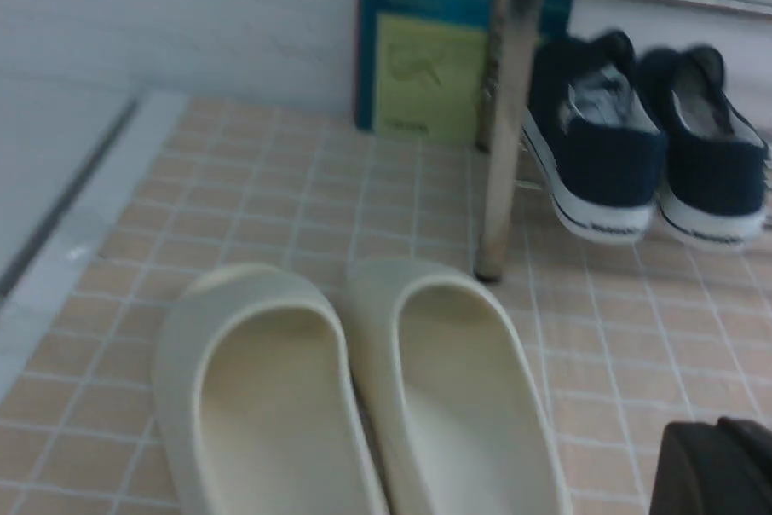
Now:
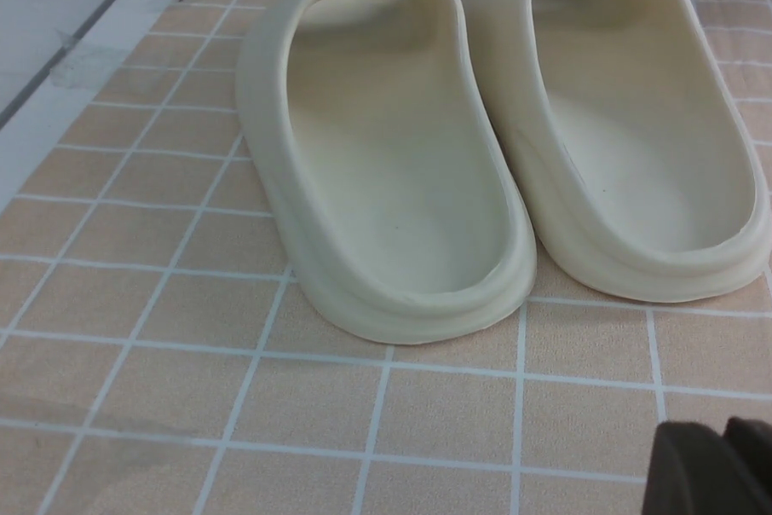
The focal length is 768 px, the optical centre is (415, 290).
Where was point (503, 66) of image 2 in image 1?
[378, 384]
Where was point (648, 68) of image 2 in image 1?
[491, 378]
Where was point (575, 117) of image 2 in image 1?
[433, 421]
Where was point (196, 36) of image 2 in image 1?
[119, 300]
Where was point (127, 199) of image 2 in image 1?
[53, 484]
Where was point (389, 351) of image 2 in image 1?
out of view
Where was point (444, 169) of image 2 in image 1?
[327, 477]
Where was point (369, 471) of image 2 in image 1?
out of view
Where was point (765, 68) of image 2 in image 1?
[584, 361]
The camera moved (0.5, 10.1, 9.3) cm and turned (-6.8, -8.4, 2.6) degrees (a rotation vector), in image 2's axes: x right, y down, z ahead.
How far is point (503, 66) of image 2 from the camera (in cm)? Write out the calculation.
Match in image 1: (378, 384)
Lens distortion: small
Without the rotation = (378, 384) rotated by (6.8, 8.4, -2.6) degrees = (493, 291)
Disparity in y = 291 − 66 = 225 px
Pixels from centre = 291 − 290 = 1 px
Depth = (focal length × move down − pixels from centre × move ahead) ÷ disparity = (768 × 10.1 − 1 × 9.3) ÷ 225 = (7756.8 − 9.3) ÷ 225 = 7747.5 ÷ 225 = 34.4 cm
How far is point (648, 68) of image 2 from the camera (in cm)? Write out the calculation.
Match in image 1: (491, 378)
Lens distortion: small
Without the rotation = (491, 378) rotated by (6.8, 8.4, -2.6) degrees = (608, 281)
Disparity in y = 281 − 68 = 213 px
Pixels from centre = 281 − 290 = -9 px
Depth = (focal length × move down − pixels from centre × move ahead) ÷ disparity = (768 × 10.1 − (-9) × 9.3) ÷ 213 = (7756.8 − (-83.7)) ÷ 213 = 7840.5 ÷ 213 = 36.8 cm
